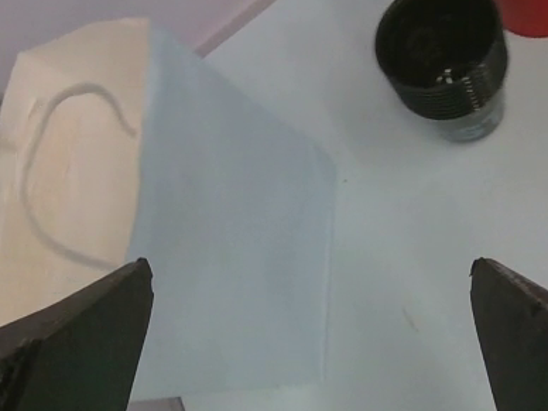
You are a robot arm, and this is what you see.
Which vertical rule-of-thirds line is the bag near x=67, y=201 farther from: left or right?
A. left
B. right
B.
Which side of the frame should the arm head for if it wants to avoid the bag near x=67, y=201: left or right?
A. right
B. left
A.
